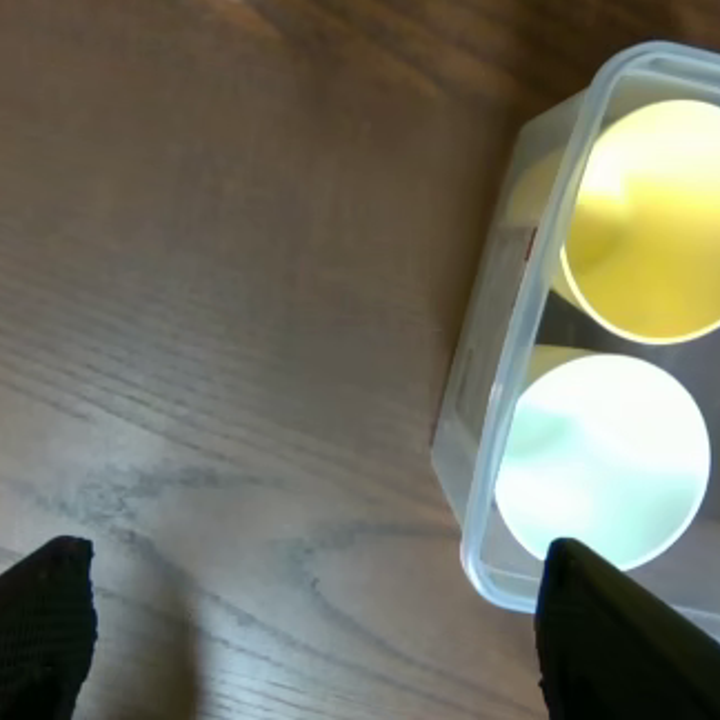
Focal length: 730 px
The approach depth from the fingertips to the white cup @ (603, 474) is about 13 centimetres.
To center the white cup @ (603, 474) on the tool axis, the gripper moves 10 centimetres right and 8 centimetres down.
